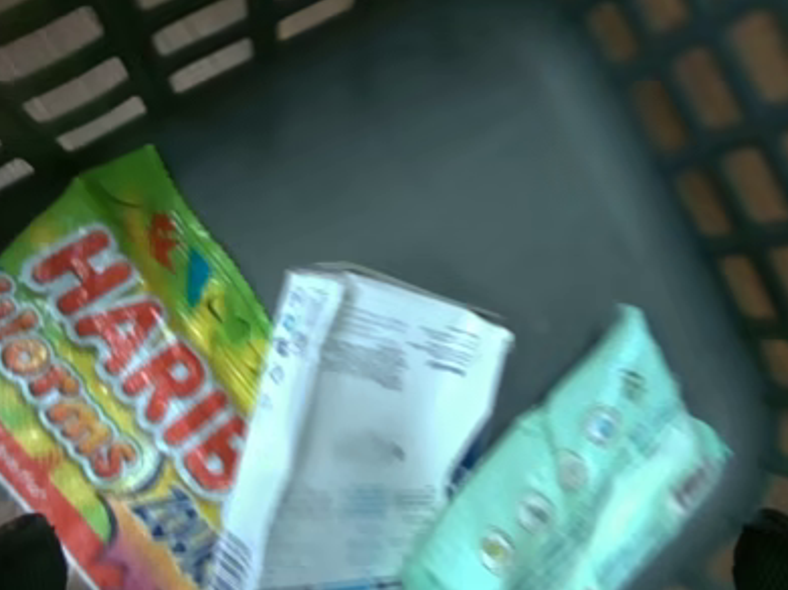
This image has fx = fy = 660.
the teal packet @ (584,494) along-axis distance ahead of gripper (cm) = 9.4
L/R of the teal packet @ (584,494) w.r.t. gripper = right
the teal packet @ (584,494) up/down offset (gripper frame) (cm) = down by 7.2
